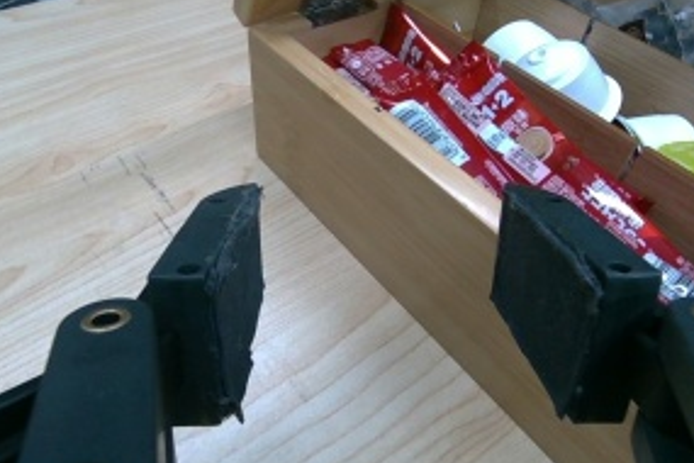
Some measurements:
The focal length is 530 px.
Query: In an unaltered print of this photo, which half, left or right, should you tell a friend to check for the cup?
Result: Right.
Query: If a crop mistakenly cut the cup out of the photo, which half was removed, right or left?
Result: Right.
